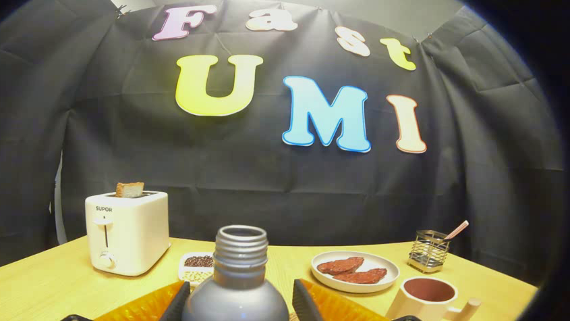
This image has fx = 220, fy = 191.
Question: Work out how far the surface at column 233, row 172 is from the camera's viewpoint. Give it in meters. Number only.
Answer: 0.665

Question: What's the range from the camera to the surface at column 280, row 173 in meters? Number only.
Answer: 0.691

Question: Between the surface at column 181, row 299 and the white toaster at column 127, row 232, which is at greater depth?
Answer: white toaster at column 127, row 232

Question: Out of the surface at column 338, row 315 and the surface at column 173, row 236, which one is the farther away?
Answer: surface at column 173, row 236

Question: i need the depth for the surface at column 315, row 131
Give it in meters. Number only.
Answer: 0.733

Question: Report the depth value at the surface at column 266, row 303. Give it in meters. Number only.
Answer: 0.092

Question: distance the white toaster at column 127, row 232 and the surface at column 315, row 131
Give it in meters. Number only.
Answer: 0.628

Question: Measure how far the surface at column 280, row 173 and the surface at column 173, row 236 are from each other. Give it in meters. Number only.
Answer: 0.423

